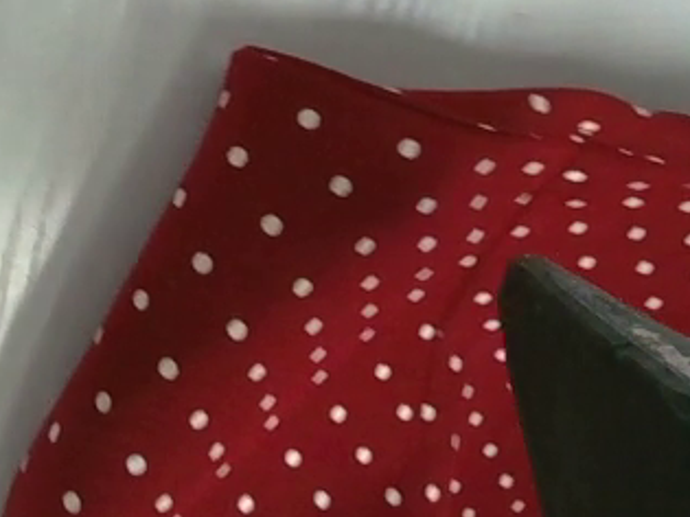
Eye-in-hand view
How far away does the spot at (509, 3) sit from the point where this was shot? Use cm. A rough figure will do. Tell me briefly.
The spot at (509, 3) is at a depth of 20 centimeters.
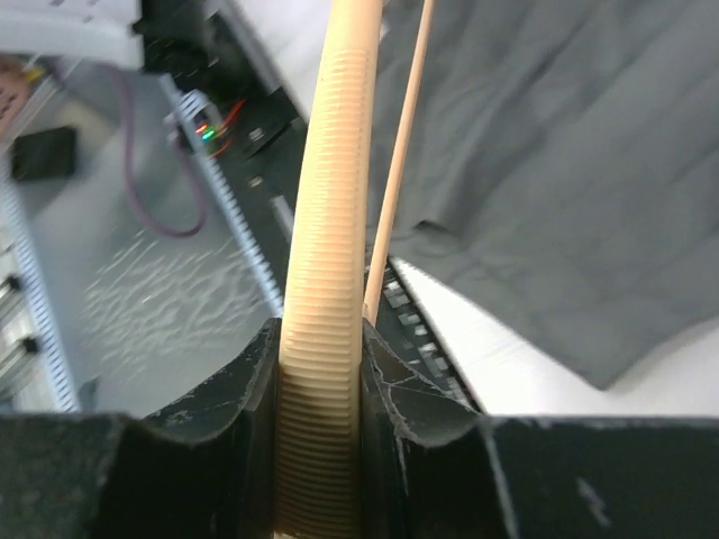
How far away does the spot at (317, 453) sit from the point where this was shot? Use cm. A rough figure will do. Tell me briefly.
The spot at (317, 453) is at a depth of 10 centimeters.
